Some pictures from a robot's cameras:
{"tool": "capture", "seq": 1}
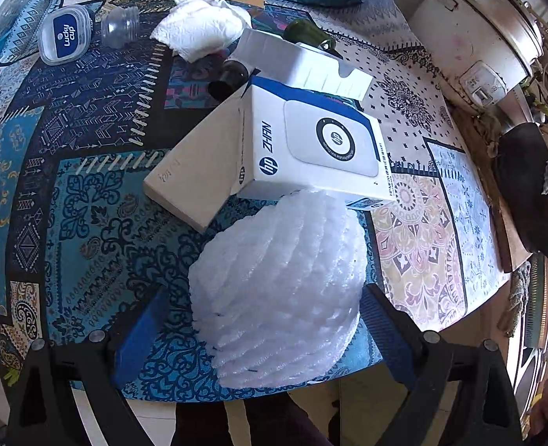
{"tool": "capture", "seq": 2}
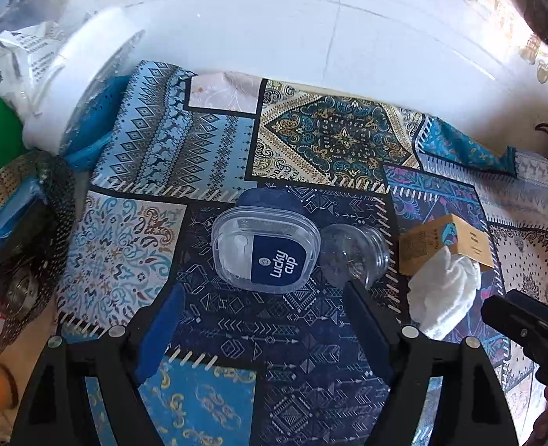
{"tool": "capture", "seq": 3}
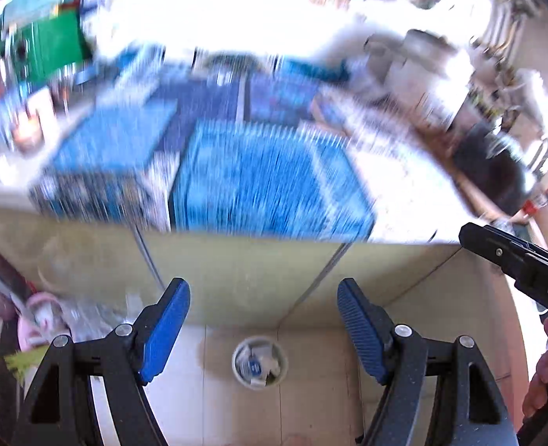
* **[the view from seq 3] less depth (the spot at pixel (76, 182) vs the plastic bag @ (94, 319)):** the spot at pixel (76, 182)
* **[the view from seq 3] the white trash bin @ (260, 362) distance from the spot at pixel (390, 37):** 113.8 centimetres
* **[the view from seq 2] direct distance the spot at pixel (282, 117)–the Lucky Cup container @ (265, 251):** 20.8 centimetres
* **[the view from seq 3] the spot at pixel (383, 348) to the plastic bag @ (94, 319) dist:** 84.6 centimetres
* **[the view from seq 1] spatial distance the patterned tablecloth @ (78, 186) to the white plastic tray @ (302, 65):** 17.6 centimetres
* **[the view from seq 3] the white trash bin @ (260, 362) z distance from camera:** 70.1 centimetres
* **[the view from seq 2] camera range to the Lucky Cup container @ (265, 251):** 15.3 centimetres
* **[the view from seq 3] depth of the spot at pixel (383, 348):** 6.6 centimetres
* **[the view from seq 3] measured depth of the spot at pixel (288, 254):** 41.3 centimetres
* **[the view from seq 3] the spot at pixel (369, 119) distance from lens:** 49.9 centimetres
